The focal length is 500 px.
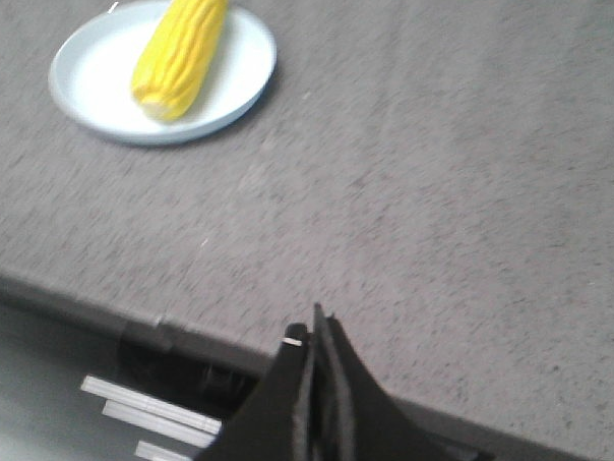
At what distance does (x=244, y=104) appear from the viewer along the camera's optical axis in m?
0.398

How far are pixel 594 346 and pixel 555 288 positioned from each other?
0.041 metres

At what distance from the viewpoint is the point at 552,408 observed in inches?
11.05

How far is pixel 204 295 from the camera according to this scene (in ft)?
1.038

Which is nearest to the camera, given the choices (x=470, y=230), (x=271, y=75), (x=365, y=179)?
(x=470, y=230)

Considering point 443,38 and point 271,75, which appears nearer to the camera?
point 271,75

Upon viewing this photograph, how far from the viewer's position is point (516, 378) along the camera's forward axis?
29.0cm

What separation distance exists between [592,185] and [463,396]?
8.17 inches

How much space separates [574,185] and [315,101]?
0.217 m

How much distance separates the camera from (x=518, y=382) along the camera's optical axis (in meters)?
0.289

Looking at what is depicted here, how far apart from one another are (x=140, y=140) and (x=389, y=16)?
0.964 feet

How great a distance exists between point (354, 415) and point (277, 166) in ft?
1.054

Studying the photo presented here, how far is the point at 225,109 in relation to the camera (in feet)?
1.367

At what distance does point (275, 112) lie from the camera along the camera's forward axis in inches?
16.70

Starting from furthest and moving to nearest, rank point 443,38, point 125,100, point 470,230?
point 443,38 > point 125,100 > point 470,230

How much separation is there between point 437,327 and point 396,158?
0.477 feet

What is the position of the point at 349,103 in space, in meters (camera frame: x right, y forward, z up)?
(0.037, 0.434, 0.111)

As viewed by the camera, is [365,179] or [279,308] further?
[365,179]

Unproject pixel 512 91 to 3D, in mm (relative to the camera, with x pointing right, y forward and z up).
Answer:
(185, 451, 125)

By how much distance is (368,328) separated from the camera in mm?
306

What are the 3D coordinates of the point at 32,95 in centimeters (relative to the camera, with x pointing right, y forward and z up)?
(-23.2, 42.4, 11.4)

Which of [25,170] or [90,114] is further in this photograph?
[90,114]

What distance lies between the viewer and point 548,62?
47.9 cm
